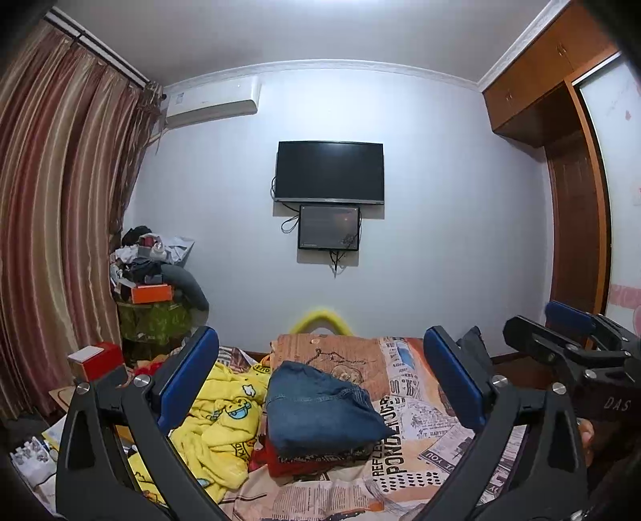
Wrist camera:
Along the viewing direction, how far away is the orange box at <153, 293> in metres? 1.22 m.
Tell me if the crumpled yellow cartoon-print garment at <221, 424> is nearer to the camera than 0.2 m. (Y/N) N.
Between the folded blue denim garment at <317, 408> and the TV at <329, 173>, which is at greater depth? The TV.
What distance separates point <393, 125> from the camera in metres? 1.60 m.
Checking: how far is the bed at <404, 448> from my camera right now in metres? 0.41 m.
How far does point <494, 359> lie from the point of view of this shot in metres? 1.63 m.
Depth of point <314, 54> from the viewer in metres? 1.48 m.
